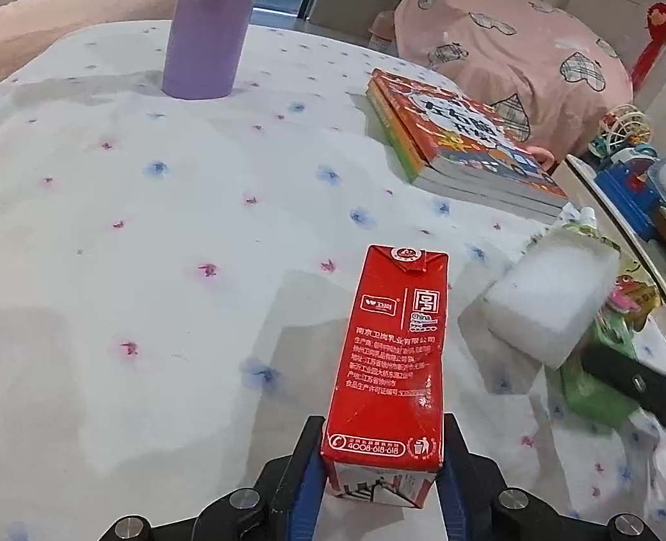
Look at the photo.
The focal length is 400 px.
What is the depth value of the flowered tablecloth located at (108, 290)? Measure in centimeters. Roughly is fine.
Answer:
15 centimeters
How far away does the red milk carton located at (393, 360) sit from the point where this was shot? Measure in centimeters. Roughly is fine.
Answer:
12 centimeters
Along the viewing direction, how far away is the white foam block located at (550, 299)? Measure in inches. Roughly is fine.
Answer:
7 inches
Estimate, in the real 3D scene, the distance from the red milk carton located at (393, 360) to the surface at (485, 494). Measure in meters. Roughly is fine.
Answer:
0.05 meters
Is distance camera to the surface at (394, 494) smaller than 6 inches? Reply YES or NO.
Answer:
YES
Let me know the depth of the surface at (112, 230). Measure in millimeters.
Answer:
171 millimeters
